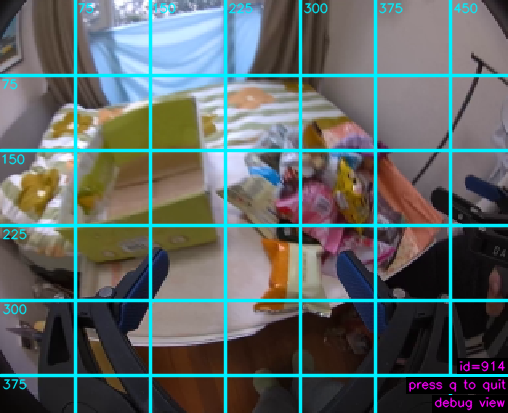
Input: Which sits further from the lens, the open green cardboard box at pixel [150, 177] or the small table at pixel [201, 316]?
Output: the open green cardboard box
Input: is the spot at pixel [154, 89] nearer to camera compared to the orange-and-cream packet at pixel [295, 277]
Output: no
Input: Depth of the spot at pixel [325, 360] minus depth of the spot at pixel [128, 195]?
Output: 27 cm
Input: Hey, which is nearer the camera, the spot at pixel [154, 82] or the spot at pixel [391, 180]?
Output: the spot at pixel [391, 180]
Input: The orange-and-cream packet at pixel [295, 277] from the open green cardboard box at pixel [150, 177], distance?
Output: 37 cm
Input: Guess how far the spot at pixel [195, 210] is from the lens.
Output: 24 cm
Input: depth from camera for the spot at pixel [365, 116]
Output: 98 cm
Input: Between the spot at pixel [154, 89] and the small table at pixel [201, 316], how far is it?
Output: 154 cm
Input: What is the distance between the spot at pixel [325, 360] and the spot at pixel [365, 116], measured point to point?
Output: 132 cm
